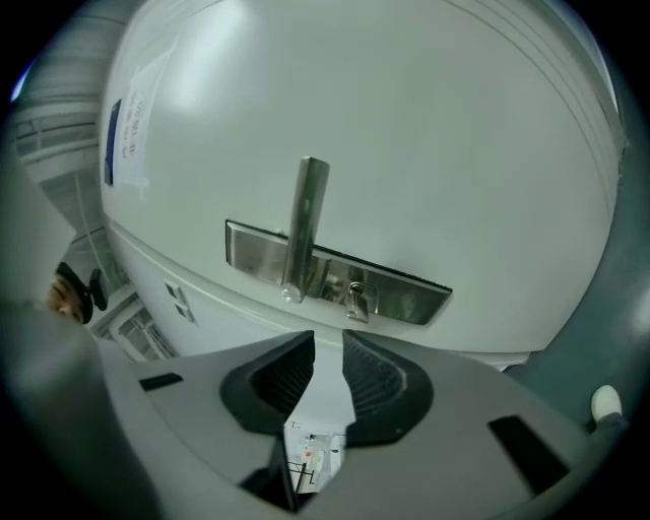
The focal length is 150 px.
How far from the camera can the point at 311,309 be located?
24.7 cm

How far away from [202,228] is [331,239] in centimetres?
23.2

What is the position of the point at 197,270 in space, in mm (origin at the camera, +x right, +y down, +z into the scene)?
(-282, 31, 279)

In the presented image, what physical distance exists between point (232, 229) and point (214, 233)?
52 millimetres

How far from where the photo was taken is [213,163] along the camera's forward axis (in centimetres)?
18.1

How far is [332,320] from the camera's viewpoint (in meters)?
0.250

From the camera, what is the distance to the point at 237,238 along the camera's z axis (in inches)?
8.47

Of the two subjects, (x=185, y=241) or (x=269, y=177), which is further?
(x=185, y=241)

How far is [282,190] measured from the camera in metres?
0.187

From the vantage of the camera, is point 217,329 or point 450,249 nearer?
point 450,249

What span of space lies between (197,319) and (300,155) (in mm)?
674

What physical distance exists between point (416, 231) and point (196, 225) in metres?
0.363

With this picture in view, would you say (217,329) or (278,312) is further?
(217,329)

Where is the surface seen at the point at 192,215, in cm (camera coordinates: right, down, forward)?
(-24.4, -7.4, 22.4)

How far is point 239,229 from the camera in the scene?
0.688ft

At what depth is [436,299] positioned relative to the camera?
20.6 centimetres

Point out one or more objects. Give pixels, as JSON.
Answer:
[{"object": "white door", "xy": [426, 132]}, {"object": "key", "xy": [354, 301]}, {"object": "steel lock plate", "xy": [406, 295]}, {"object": "paper notice", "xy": [128, 132]}, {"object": "lever handle", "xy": [305, 218]}]

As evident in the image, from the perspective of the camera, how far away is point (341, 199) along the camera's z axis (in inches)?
7.32
